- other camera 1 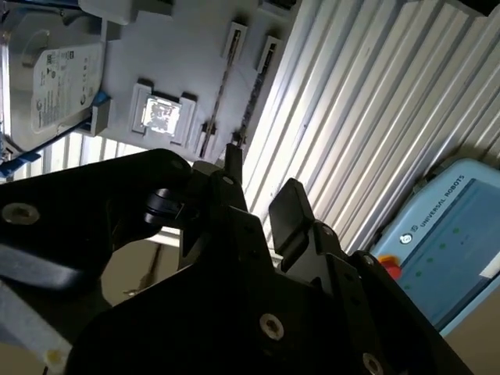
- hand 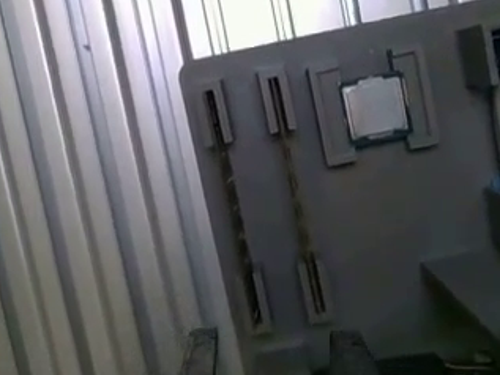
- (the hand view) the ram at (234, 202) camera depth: 36 centimeters.
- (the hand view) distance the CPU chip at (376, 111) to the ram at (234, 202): 10 centimeters.
